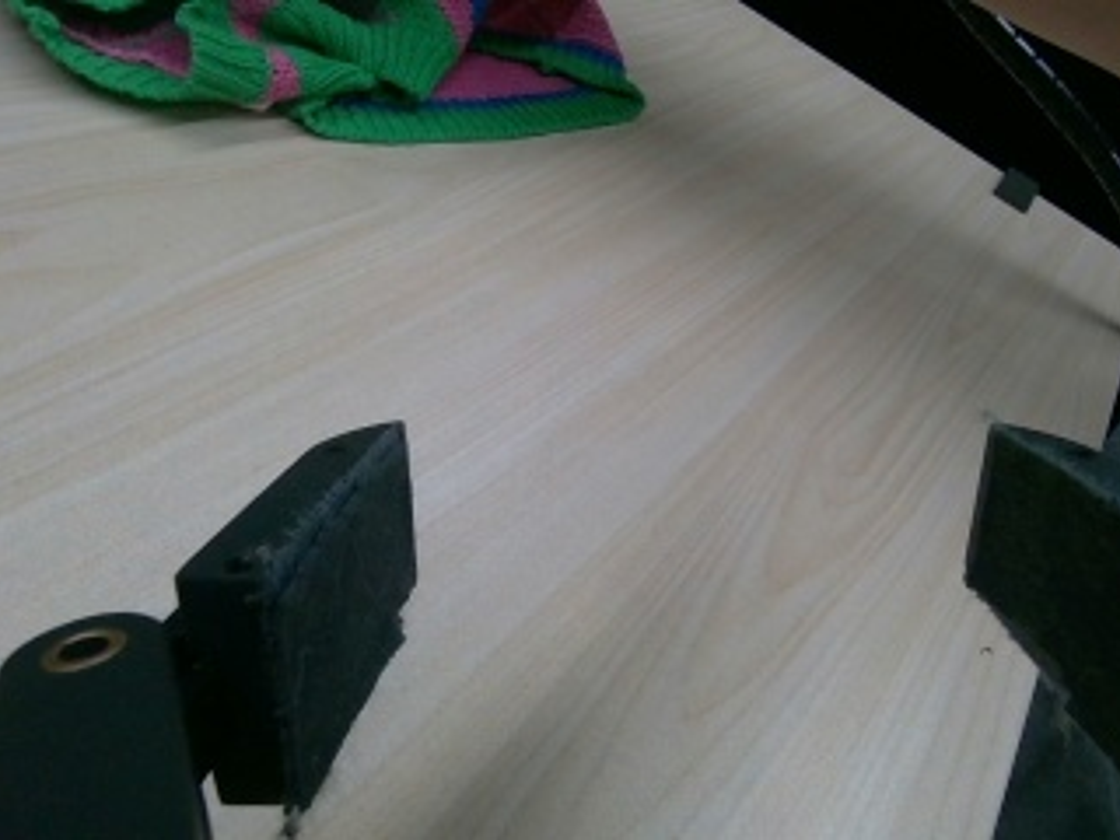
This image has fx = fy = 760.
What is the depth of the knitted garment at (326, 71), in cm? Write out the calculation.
Actual size ≈ 19.7 cm
Edges: (75, 71), (624, 71)
Size in pixels = 624 − 75 = 549 px
Depth = focal length × actual size ÷ size in pixels = 760 × 19.7 ÷ 549 = 27.3 cm
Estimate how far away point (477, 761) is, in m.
0.14
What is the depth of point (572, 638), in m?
0.16
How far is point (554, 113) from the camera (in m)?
0.30
